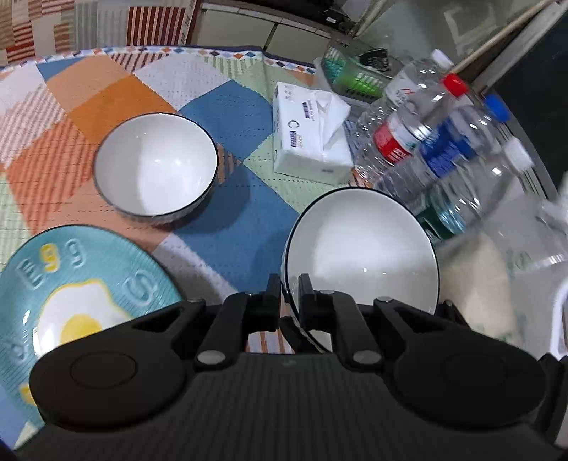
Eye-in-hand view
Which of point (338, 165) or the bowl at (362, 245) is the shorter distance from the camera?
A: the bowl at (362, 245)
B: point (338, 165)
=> A
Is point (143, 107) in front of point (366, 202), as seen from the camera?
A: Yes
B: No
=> B
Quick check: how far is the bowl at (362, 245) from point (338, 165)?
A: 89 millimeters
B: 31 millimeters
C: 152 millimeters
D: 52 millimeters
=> C
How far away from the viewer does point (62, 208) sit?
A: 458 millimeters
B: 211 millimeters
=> B
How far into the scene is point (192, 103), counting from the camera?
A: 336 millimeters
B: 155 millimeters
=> A
